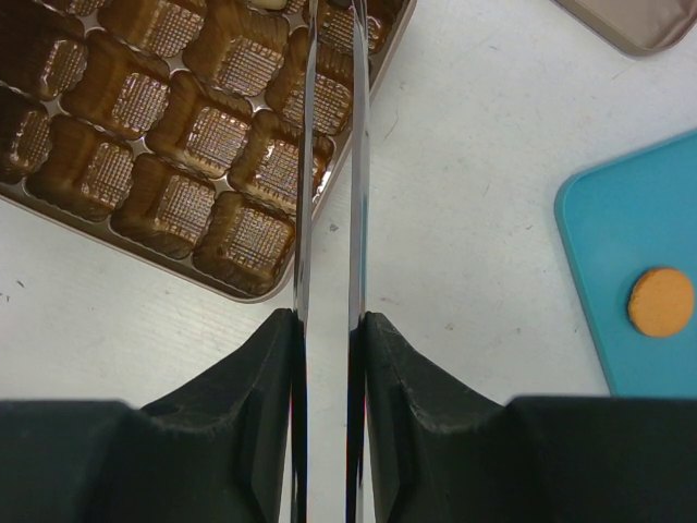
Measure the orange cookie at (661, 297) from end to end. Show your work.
Actual span ≈ 4.4 cm
Opposite edges: (661, 267), (661, 337)
Span in the image = 337 − 267 = 70 px
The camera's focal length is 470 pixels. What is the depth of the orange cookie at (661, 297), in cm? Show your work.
Depth = focal length × actual span ÷ span in the image = 470 × 4.4 ÷ 70 = 29.5 cm
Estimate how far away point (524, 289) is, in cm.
29.3
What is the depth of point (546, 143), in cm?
28.5
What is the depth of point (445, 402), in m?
0.076
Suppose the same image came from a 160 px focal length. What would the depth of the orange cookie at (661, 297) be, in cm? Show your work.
Depth = focal length × actual span ÷ span in the image = 160 × 4.4 ÷ 70 = 10.1 cm
